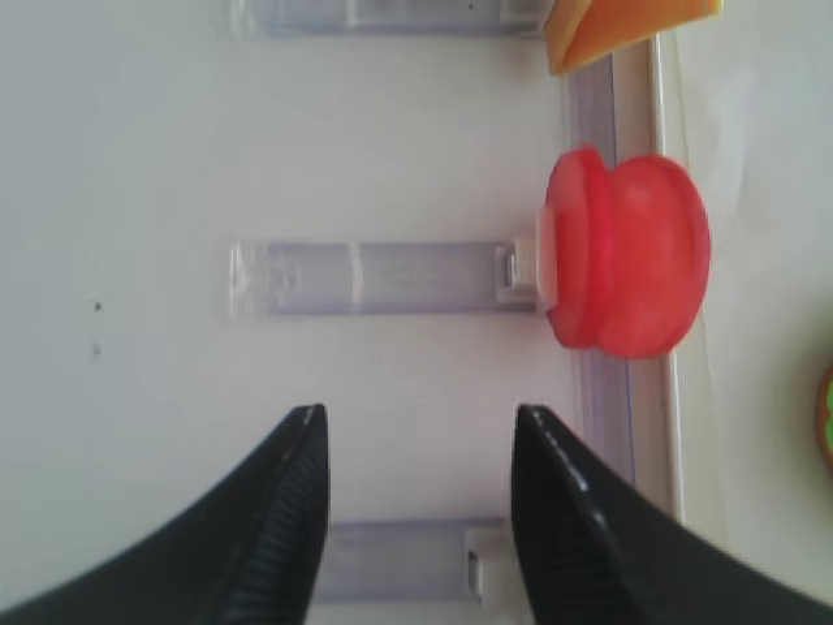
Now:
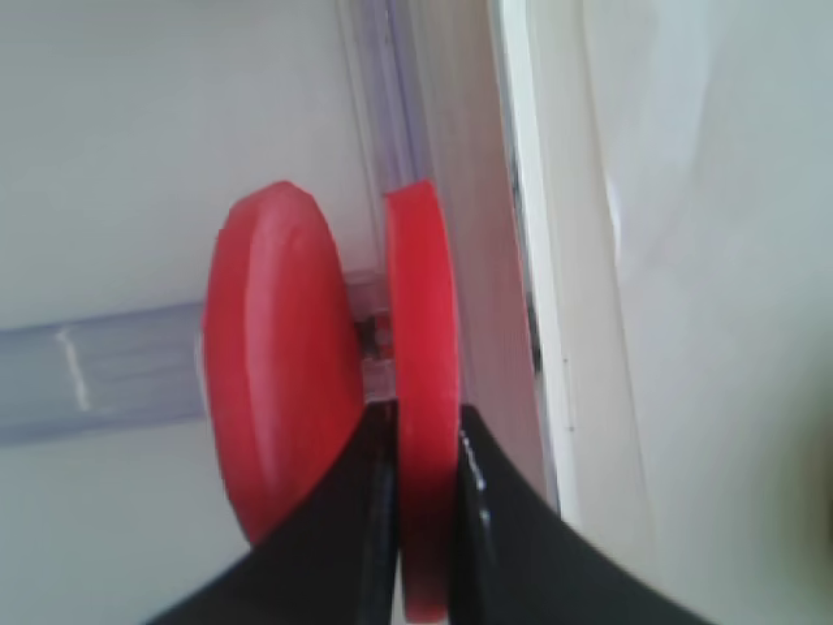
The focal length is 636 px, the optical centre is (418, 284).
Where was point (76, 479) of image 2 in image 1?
[362, 343]
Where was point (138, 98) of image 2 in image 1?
[450, 131]
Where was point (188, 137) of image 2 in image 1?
[472, 154]
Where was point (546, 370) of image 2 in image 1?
hidden
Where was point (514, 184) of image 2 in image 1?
hidden
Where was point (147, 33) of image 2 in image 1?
[461, 100]
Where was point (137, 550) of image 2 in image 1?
[391, 395]
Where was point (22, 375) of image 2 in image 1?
[346, 273]
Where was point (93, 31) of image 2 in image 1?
[432, 95]
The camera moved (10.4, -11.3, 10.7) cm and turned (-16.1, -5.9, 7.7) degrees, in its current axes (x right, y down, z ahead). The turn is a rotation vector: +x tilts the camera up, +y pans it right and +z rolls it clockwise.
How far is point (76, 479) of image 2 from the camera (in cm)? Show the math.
Match in image 1: (362, 343)
Lens distortion: small
Without the rotation = (362, 343) rotated by (16.1, 5.9, -7.7) degrees = (424, 166)
Disparity in x = 424 − 76 = 348 px
Pixels from centre = 424 − 418 = 6 px
Depth = (focal length × move right − pixels from centre × move ahead) ÷ disparity = (636 × 10.4 − 6 × 10.7) ÷ 348 = (6614.4 − 64.2) ÷ 348 = 6550.2 ÷ 348 = 18.8 cm
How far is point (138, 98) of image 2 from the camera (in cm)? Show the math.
Match in image 1: (450, 131)
Lens distortion: small
Without the rotation = (450, 131) rotated by (16.1, 5.9, -7.7) degrees = (488, -88)
Disparity in x = 488 − 138 = 350 px
Pixels from centre = 488 − 418 = 70 px
Depth = (focal length × move right − pixels from centre × move ahead) ÷ disparity = (636 × 10.4 − 70 × 10.7) ÷ 350 = (6614.4 − 749) ÷ 350 = 5865.4 ÷ 350 = 16.8 cm
